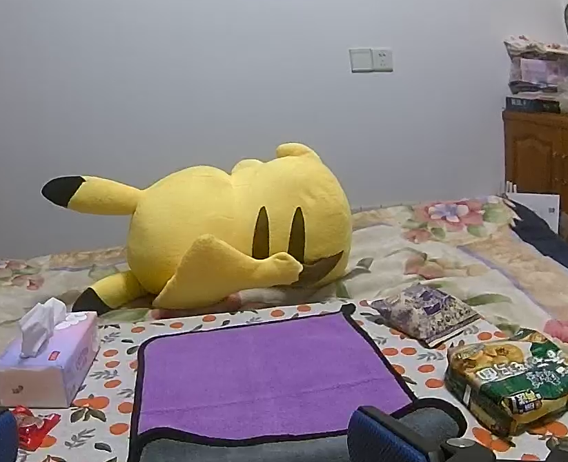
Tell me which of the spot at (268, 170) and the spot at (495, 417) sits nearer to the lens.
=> the spot at (495, 417)
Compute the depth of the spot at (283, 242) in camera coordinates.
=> about 84.9 centimetres
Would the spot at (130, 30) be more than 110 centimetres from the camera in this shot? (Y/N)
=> Y
